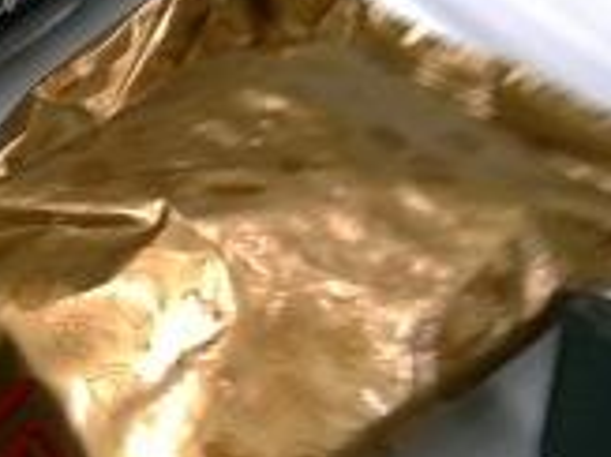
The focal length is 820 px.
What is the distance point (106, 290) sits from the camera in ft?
0.31

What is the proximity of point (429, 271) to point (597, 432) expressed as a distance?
0.03 m

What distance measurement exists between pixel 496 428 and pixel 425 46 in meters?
0.06

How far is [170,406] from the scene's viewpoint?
0.298ft

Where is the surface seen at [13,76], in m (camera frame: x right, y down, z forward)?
(-0.057, -0.030, 0.152)

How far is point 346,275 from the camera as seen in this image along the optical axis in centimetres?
10.0

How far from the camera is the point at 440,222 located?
103mm

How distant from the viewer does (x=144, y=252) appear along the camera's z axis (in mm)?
97

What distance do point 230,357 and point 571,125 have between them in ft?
0.15

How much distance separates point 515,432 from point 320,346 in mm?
34

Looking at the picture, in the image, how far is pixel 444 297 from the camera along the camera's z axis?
9.9cm

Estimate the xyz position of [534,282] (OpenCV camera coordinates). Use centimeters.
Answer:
(2.3, 0.6, 8.9)

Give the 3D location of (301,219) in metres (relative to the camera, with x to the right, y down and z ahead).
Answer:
(-0.001, -0.001, 0.102)

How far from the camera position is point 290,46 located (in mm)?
126

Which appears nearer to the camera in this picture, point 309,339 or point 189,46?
point 309,339

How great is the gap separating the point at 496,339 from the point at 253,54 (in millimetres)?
60

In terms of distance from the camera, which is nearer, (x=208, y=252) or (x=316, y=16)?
(x=208, y=252)

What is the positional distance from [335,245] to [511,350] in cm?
2.4

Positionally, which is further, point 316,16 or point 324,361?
point 316,16

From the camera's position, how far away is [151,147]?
0.11 meters

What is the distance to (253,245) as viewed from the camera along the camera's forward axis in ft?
0.33
